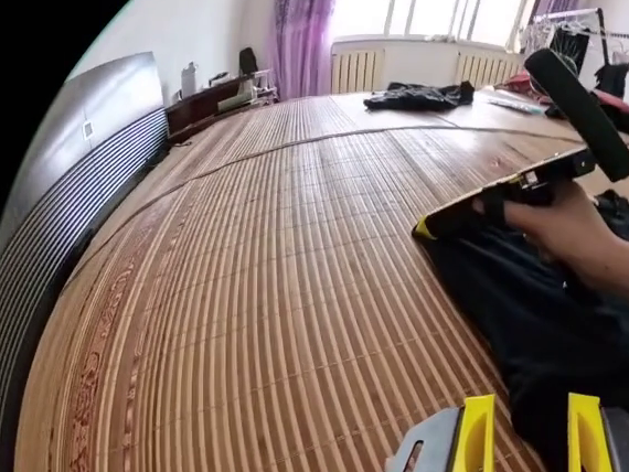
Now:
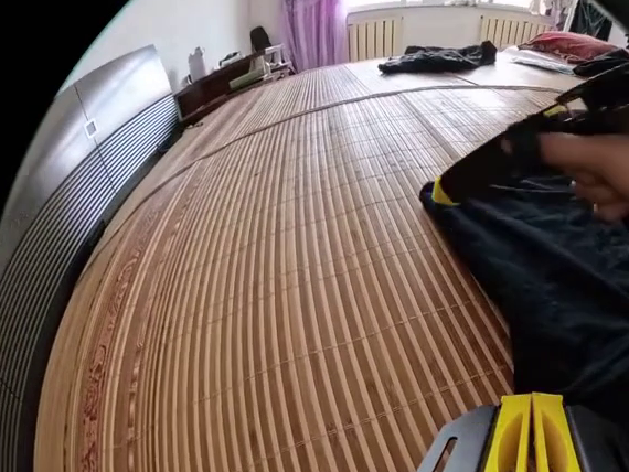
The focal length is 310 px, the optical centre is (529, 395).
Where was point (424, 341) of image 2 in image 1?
[422, 360]
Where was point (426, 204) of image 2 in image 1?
[417, 241]
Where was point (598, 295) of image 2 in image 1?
[571, 321]
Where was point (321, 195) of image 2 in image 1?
[318, 226]
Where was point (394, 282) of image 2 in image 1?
[392, 309]
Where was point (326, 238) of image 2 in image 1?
[326, 266]
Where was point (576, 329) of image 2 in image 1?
[553, 350]
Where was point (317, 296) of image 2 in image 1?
[321, 318]
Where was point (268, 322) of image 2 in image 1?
[274, 339]
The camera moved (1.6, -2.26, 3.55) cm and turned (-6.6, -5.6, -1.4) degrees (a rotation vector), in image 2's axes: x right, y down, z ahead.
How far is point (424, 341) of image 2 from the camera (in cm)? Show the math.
Same point in image 1: (422, 360)
Lens distortion: small
With the camera's turn undone = (422, 360) rotated by (6.6, 5.6, 1.4) degrees = (454, 322)
Shift in x = 454 - 424 = 30 px
Pixels from centre = 454 - 529 = -75 px
Depth = (focal length * move right - pixels from centre * move ahead) / shift = (310 * 1.6 - (-75) * 3.55) / 30 = (496 - (-266.25)) / 30 = 762.25 / 30 = 25.4 cm
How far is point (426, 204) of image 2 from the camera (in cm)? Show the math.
Same point in image 1: (417, 241)
Lens distortion: too large to triangulate
Depth: about 32.3 cm
